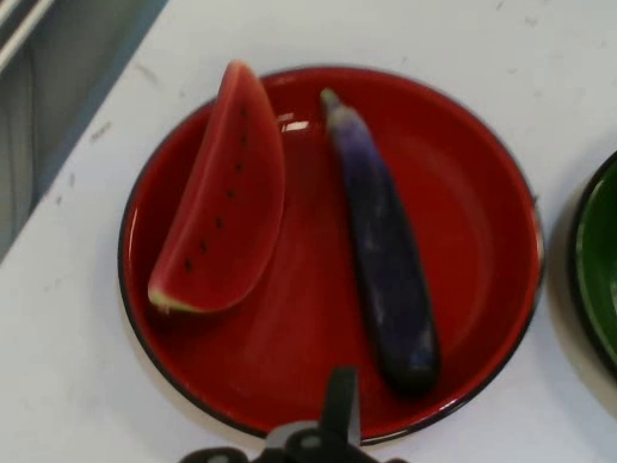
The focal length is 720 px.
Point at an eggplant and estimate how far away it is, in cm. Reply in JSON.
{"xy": [394, 294], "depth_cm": 39.1}
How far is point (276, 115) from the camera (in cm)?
47.5
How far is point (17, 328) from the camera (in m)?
0.429
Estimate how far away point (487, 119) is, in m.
0.497
